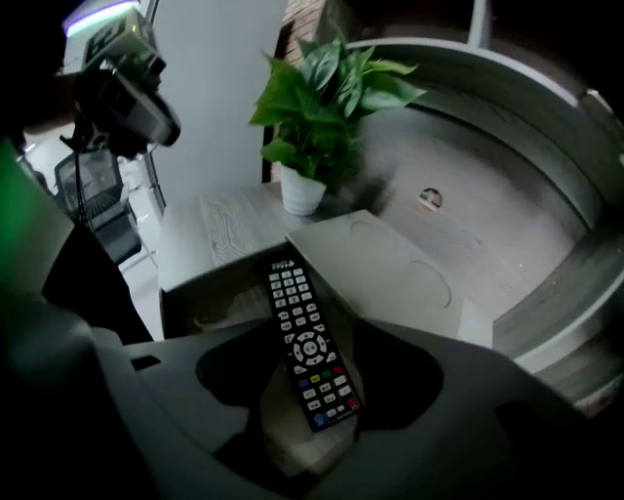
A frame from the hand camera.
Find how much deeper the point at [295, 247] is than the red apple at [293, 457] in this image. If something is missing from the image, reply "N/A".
N/A
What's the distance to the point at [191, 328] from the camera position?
0.123 m.
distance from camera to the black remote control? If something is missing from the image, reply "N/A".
0.125 m.
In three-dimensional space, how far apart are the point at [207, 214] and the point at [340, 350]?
0.344 m.
